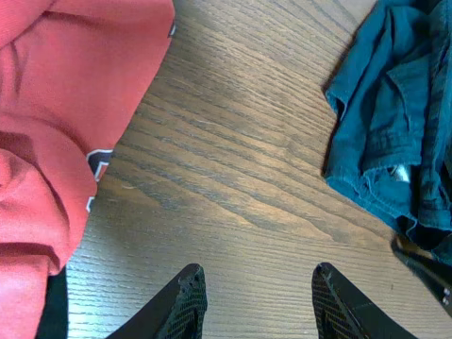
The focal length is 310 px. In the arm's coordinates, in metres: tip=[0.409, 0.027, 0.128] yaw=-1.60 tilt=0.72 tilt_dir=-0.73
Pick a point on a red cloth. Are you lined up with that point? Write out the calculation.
Red cloth: pixel (59, 58)
Going straight down, the gripper lands at: (161, 229)
Offset right in the picture ~ -0.064 m
Offset up in the picture ~ 0.100 m
Picture right, in the arm's axes = (cos(yaw), sin(yaw)) = (cos(-1.60), sin(-1.60)) = (-0.029, -1.000)
Picture up, in the arm's axes = (-sin(yaw), cos(yaw)) = (1.000, -0.029)
Move = offset right * picture right + offset up * picture up = -0.064 * (-0.029, -1.000) + 0.100 * (1.000, -0.029) = (0.102, 0.061) m
Target = tip + move = (0.409, 0.027) + (0.102, 0.061) = (0.511, 0.088) m
Distance to move = sqrt(0.102**2 + 0.061**2) = 0.119 m
Lined up (within 0.02 m)? 0.119 >= 0.02, so no
